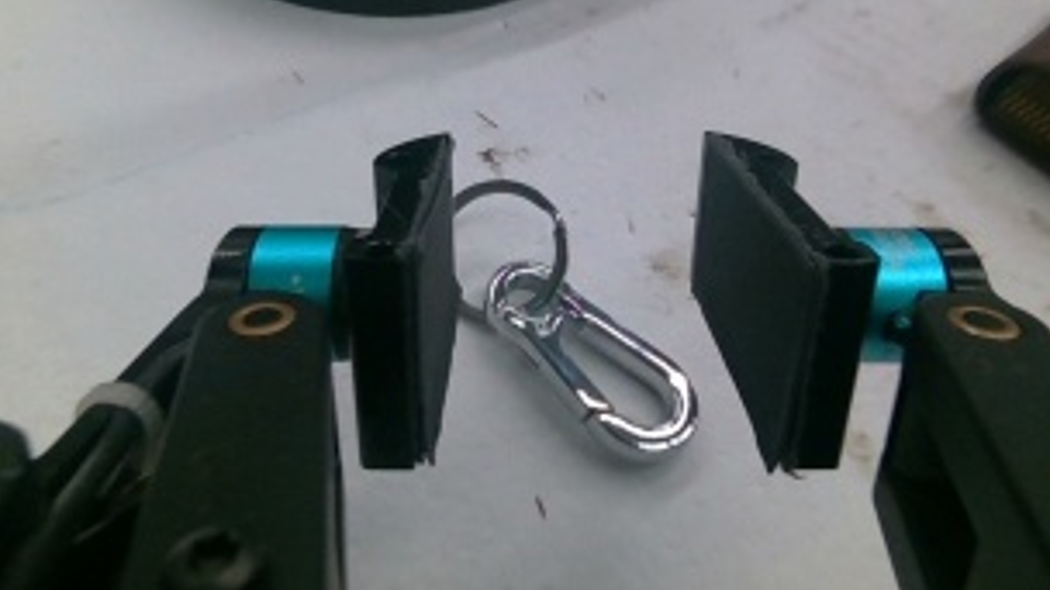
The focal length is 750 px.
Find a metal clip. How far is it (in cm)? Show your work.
Location: (533, 322)
Edge pixels: (502, 267), (678, 443)
Apparent size = √((678 - 502)² + (443 - 267)²) = 249 px
Physical size ≈ 4.9 cm
Distance = focal length · physical size / apparent size = 750 · 4.9 / 249 = 14.8 cm
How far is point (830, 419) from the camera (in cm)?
8.1
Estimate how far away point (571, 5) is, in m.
0.240
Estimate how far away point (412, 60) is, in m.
0.212
